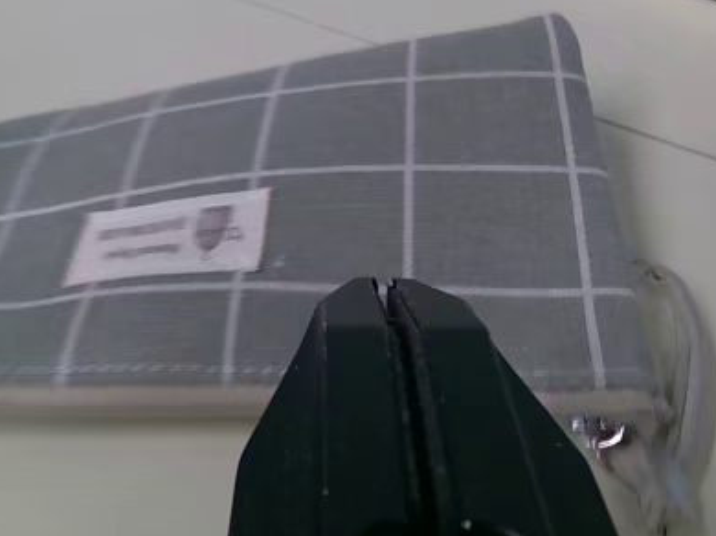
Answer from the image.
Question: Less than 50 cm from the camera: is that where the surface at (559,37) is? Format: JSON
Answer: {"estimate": true}

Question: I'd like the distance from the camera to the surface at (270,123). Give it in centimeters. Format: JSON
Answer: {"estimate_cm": 21.0}

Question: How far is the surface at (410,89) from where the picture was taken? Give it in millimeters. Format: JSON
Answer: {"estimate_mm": 208}

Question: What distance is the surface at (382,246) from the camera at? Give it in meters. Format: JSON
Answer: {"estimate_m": 0.173}

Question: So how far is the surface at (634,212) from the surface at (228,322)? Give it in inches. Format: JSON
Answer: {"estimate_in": 4.8}

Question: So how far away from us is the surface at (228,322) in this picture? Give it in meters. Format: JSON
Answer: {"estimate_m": 0.165}

